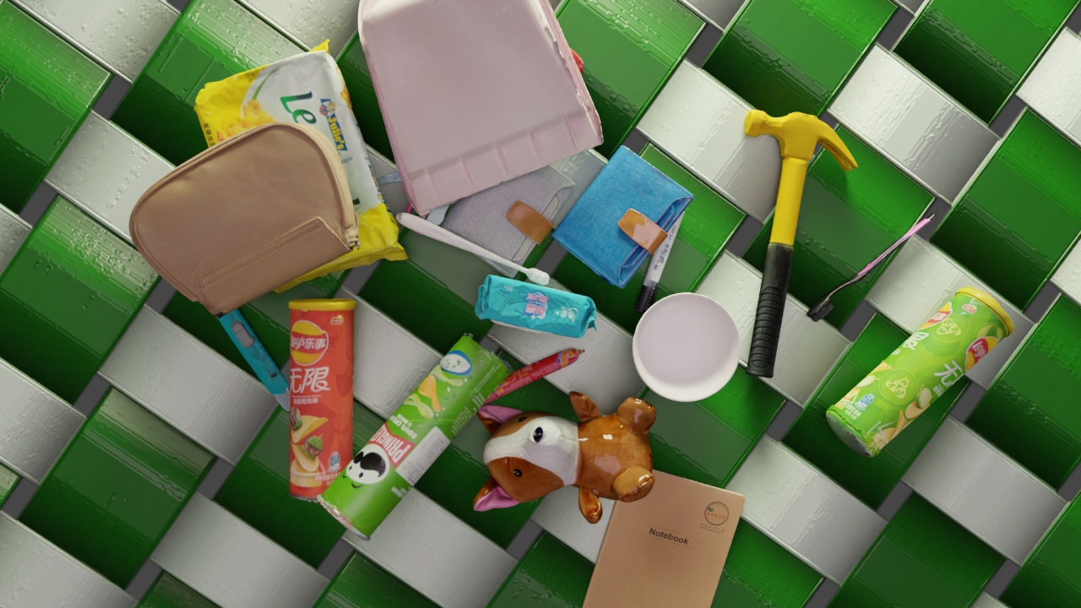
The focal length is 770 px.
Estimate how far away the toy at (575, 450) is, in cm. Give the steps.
Edges: (483, 458), (652, 458)
Real size parallel to the image plane ≈ 18.4 cm
Size in pixels = 652 − 483 = 169 px
Depth = focal length × real size ÷ size in pixels = 770 × 18.4 ÷ 169 = 83.8 cm
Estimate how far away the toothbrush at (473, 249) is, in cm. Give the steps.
Edges: (395, 215), (549, 281)
Real size parallel to the image plane ≈ 18.2 cm
Size in pixels = √((549 − 395)² + (281 − 215)²) = 168 px
Depth = focal length × real size ÷ size in pixels = 770 × 18.2 ÷ 168 = 83.4 cm
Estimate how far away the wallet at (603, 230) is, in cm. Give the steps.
Edges: (658, 169), (584, 264)
Real size parallel to the image plane ≈ 13.4 cm
Size in pixels = √((658 − 584)² + (264 − 169)²) = 120 px
Depth = focal length × real size ÷ size in pixels = 770 × 13.4 ÷ 120 = 86.0 cm
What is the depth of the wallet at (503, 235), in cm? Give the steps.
Edges: (549, 167), (492, 252)
Real size parallel to the image plane ≈ 11.4 cm
Size in pixels = √((549 − 492)² + (252 − 167)²) = 102 px
Depth = focal length × real size ÷ size in pixels = 770 × 11.4 ÷ 102 = 86.1 cm
